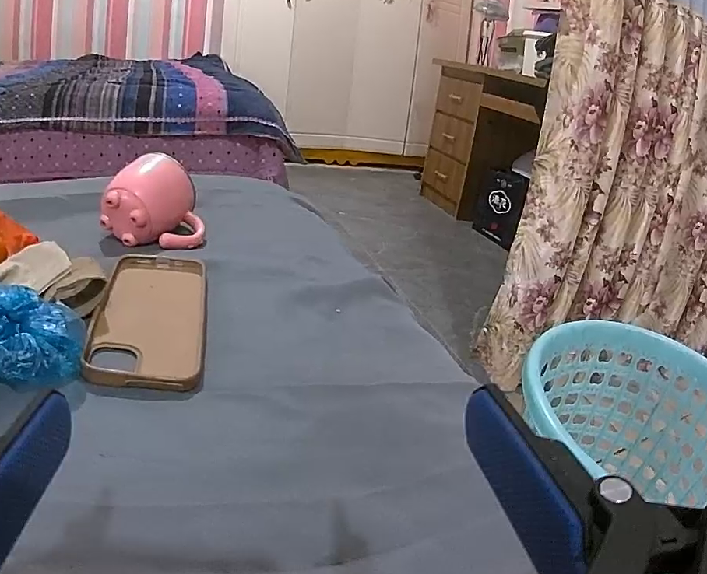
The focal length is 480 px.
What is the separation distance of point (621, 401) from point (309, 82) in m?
2.56

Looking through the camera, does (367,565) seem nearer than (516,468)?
No

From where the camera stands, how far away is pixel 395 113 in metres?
2.86

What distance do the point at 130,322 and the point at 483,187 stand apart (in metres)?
2.04

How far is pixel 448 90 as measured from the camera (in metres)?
2.24

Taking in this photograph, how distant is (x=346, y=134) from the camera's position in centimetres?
281.3

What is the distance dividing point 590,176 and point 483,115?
135.6 cm

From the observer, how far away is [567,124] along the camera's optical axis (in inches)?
32.05

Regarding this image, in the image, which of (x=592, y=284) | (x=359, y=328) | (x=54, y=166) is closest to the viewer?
(x=359, y=328)

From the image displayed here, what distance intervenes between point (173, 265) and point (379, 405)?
208 millimetres

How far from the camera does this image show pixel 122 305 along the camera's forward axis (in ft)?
1.04

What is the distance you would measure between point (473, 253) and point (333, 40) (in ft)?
4.96

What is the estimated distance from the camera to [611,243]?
36.12 inches

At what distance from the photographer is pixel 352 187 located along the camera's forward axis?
2473 mm

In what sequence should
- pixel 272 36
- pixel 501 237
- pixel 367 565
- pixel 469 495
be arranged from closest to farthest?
pixel 367 565
pixel 469 495
pixel 501 237
pixel 272 36

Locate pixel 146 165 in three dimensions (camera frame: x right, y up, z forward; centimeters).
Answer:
(-18.9, 11.2, 40.2)

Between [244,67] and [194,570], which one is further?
[244,67]

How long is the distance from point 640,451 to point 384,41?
8.988 feet

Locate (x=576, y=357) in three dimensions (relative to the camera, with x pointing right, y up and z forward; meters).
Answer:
(0.207, -0.066, 0.405)

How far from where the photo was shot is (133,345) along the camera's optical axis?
283 mm

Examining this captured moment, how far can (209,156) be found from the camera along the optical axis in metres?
1.24

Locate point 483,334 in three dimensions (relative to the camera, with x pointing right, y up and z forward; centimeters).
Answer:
(30.9, -11.2, 110.2)

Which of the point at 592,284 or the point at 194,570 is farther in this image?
the point at 592,284
